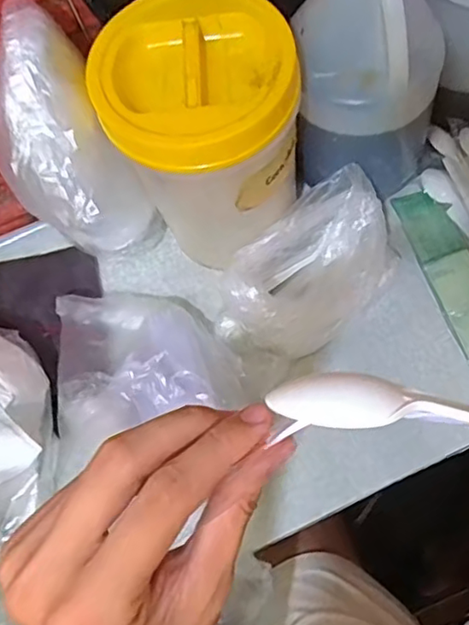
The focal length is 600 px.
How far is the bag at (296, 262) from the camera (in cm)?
59.4
